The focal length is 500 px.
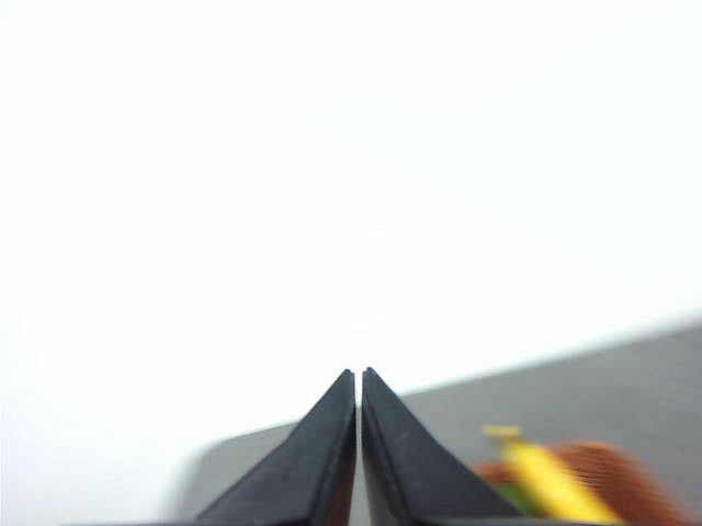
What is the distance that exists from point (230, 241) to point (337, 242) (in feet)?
0.500

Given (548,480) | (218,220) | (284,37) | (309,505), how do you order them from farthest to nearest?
(218,220), (284,37), (548,480), (309,505)

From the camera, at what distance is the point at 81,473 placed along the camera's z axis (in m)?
0.763

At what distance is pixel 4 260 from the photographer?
27.14 inches

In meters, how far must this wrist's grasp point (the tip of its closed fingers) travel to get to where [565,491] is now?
0.417

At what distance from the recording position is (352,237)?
0.725m

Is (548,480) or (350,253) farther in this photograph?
(350,253)

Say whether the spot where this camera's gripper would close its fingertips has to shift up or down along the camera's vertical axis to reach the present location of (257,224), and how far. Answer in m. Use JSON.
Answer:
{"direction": "up", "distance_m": 0.086}

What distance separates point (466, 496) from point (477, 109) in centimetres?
69.6

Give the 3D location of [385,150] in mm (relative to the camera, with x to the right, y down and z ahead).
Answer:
(37, -159, 702)

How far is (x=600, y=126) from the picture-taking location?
2.403 feet

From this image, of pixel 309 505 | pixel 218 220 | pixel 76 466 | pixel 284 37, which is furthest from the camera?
pixel 76 466

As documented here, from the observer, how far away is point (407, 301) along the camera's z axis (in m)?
0.756

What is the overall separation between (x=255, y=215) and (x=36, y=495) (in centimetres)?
55.1

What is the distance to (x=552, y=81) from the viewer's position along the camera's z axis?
0.707 metres

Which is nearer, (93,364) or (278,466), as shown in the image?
(278,466)

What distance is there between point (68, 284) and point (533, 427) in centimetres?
66.3

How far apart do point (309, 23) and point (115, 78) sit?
0.870 feet

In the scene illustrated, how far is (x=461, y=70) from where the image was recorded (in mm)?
688

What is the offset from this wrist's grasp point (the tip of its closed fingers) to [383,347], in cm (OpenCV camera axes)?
(3.6, 10.1, 64.6)

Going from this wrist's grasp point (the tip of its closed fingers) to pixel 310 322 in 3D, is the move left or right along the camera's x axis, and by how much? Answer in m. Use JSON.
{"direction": "left", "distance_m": 0.074}

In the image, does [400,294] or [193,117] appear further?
[400,294]

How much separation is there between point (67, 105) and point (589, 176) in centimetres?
73.8

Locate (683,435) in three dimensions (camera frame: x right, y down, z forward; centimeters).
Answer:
(37.1, 19.7, 57.1)

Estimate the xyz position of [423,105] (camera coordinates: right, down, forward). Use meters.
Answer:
(0.090, -0.220, 0.693)

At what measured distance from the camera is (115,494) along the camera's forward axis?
30.55 inches

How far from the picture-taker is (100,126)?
26.36 inches
